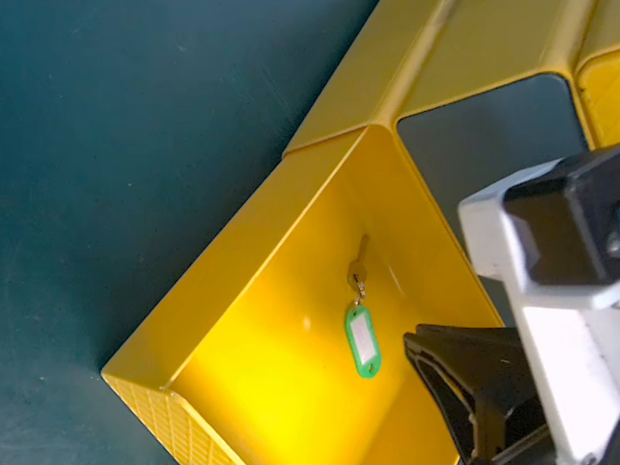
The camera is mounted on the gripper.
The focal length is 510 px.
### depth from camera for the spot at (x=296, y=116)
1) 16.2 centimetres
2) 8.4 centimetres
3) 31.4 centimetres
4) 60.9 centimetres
3

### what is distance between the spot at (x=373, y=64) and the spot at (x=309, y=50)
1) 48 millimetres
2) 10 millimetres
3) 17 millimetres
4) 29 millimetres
1

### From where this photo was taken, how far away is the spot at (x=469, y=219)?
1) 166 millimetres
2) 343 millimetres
1

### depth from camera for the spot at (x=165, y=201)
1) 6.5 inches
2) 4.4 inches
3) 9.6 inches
3

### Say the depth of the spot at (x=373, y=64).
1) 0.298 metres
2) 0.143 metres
1

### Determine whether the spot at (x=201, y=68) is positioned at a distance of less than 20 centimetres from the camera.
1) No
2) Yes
1

